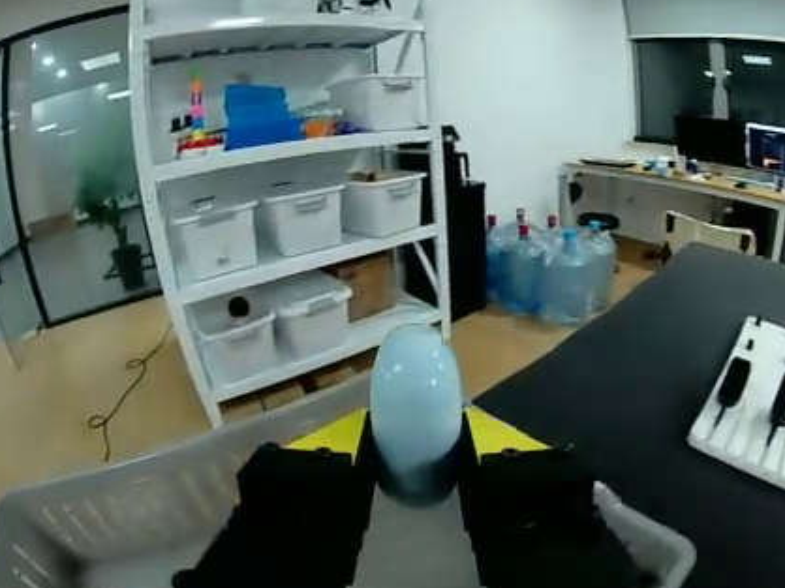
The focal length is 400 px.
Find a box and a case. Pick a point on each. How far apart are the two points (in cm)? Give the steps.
Box: at (134, 528), depth ≈ 17.4 cm
Case: at (415, 406), depth ≈ 9.5 cm
Difference in the image plane ≈ 24.5 cm
Depth difference = 17.4 − 9.5 = 7.9 cm
Straight-line distance = √(difference in the image plane² + depth difference²) = √(24.5² + 7.9²) = 25.7 cm
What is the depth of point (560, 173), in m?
2.751
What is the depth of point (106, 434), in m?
1.192
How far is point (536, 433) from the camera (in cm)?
30.8
